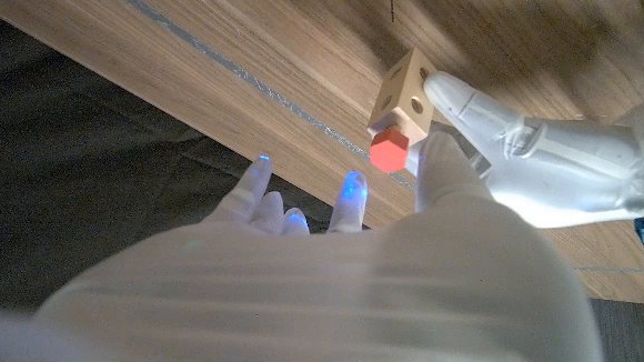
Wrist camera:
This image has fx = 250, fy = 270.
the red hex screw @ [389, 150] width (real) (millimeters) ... 22
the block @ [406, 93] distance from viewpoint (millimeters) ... 148
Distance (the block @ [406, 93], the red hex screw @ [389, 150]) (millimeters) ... 33
